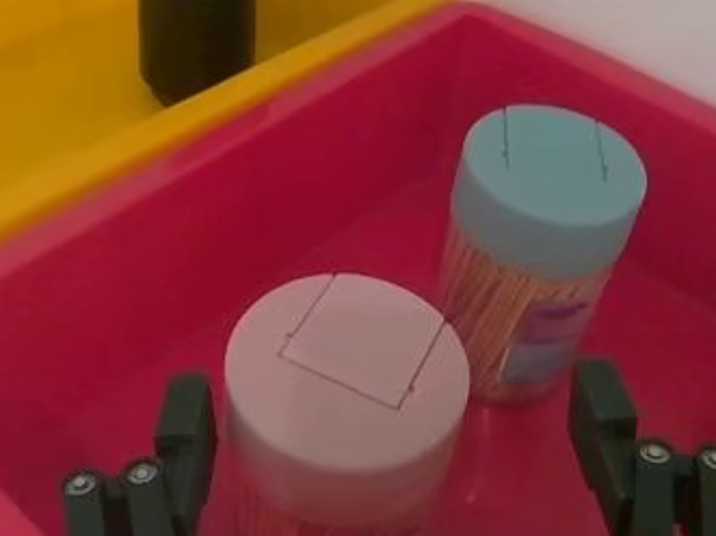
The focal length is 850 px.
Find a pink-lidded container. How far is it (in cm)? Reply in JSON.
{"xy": [347, 372], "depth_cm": 16.8}
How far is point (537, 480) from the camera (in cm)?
24.6
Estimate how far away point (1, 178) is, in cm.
31.3
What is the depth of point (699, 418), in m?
0.26
